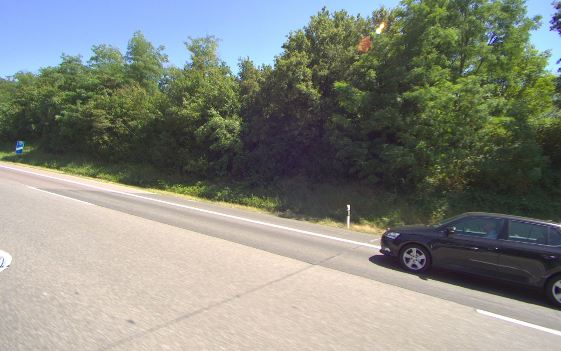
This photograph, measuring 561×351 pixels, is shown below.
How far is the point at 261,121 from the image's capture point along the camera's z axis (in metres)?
21.4

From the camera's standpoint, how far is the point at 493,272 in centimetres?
553

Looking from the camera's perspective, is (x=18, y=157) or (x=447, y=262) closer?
(x=447, y=262)

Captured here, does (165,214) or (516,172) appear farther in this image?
(516,172)

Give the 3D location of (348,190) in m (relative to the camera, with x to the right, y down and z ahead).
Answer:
(4.14, 0.43, 17.83)

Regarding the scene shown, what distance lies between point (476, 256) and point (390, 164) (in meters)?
12.3

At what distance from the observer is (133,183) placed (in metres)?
24.6

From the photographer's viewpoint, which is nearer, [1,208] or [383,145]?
[1,208]

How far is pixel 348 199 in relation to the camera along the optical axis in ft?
55.0

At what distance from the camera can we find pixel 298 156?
66.9ft

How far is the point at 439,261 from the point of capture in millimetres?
5969

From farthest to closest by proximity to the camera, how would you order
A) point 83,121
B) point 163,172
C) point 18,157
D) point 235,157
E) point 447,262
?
point 18,157
point 83,121
point 163,172
point 235,157
point 447,262

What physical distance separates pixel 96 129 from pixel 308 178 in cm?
2167

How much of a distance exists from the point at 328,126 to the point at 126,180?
18.5 meters

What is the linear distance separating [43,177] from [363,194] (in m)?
22.6

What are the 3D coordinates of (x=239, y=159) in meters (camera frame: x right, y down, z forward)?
(-3.29, -1.81, 22.40)

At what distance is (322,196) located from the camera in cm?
1763

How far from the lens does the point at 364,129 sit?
1709cm

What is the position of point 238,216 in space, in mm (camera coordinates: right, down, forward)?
(-1900, 1396, 12730)

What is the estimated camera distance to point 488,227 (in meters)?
6.48

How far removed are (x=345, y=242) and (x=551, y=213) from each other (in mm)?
10547

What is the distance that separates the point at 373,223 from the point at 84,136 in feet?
118

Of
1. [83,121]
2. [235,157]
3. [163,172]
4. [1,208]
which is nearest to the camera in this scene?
[1,208]
